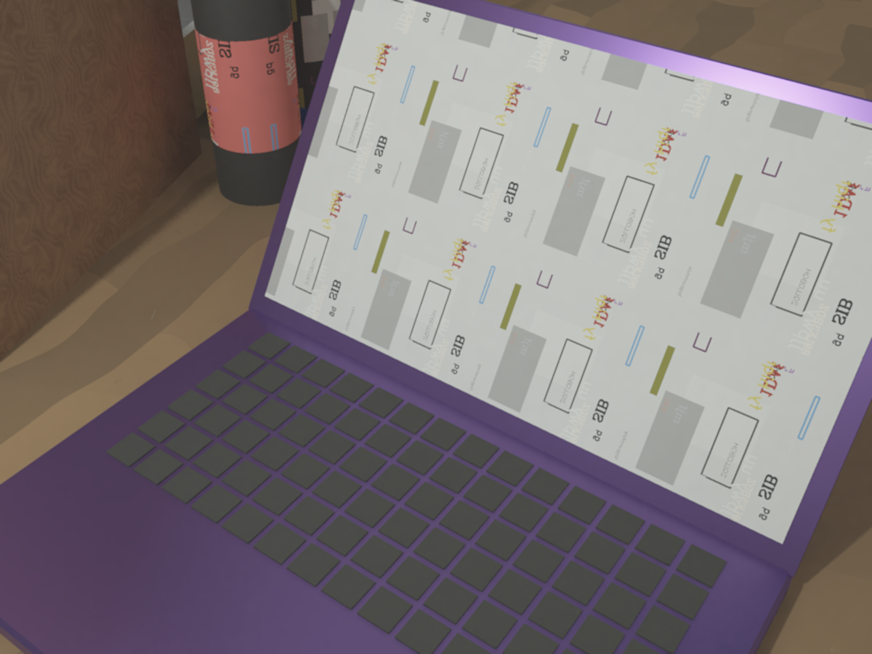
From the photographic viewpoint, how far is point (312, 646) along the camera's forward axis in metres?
0.38

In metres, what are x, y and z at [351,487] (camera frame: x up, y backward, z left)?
(-0.073, -0.439, 0.038)

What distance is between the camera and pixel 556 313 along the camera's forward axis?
45.5cm

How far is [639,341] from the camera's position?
0.44m

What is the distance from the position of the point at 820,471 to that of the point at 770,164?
0.426 ft

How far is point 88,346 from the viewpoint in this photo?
536 millimetres

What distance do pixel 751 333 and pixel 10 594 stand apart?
1.071ft

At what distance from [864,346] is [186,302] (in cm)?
36.6

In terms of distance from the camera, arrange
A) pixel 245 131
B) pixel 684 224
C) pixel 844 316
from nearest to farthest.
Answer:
pixel 844 316
pixel 684 224
pixel 245 131

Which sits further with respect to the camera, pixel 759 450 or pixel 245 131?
pixel 245 131

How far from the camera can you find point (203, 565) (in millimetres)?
406

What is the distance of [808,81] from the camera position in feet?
2.67

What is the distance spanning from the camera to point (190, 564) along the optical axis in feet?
1.33

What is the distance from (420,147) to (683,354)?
0.17 meters

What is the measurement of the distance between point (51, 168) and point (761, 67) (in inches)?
23.36

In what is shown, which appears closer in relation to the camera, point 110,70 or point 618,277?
point 618,277

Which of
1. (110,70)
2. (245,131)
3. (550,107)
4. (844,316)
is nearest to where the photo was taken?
(844,316)

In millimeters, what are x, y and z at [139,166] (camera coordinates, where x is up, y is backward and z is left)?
(104, -630, 193)

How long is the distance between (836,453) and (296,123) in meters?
0.40

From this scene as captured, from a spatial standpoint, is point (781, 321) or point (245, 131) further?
point (245, 131)

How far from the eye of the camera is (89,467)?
0.45 metres

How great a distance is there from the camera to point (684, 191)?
426 mm

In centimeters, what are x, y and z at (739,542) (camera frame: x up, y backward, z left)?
(-9.3, -41.6, -13.0)
